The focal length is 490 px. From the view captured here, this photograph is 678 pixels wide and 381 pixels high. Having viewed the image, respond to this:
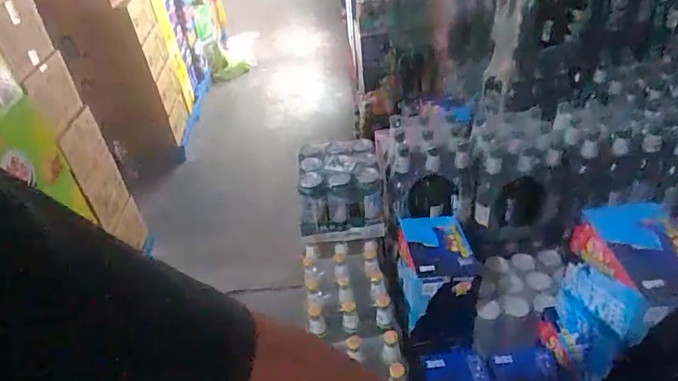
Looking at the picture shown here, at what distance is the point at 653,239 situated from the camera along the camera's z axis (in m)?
0.822

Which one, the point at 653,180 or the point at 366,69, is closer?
the point at 653,180

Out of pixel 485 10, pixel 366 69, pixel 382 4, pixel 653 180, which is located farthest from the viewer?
pixel 366 69

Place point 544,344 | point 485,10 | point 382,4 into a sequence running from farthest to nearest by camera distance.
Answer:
1. point 382,4
2. point 485,10
3. point 544,344

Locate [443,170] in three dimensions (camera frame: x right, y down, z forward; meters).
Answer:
(0.244, -0.046, 1.153)

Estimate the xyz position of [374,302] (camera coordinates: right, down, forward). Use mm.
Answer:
(77, 243, 1073)

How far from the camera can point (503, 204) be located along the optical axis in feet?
3.944

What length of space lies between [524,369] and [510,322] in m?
0.140

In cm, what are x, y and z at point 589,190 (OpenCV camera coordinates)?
(60.4, 0.1, 118.7)

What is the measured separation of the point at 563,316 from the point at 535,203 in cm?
29.3

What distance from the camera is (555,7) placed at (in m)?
1.361

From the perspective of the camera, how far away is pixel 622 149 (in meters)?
1.131

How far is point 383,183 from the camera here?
114.1 cm

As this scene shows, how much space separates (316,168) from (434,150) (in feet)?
0.929

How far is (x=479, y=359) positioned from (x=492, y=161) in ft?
1.425

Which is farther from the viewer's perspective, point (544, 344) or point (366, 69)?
point (366, 69)

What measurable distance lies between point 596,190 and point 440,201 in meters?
0.375

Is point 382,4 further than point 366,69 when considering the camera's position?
No

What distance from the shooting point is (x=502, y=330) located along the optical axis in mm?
1079

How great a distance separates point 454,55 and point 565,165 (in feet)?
4.204

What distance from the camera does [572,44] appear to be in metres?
1.422

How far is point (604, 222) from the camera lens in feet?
2.869

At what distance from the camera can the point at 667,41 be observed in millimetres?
1341
